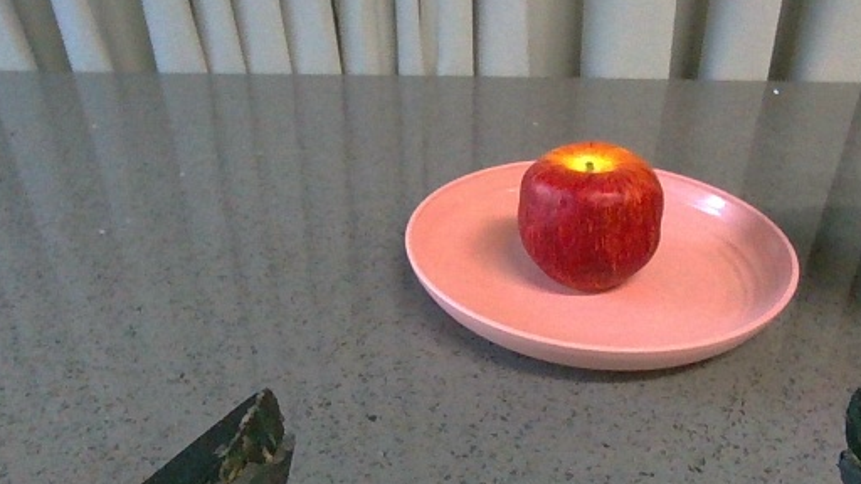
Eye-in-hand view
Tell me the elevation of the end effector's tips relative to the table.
4.6 inches
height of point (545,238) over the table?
1.6 inches
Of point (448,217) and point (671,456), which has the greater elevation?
point (448,217)
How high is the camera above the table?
7.3 inches
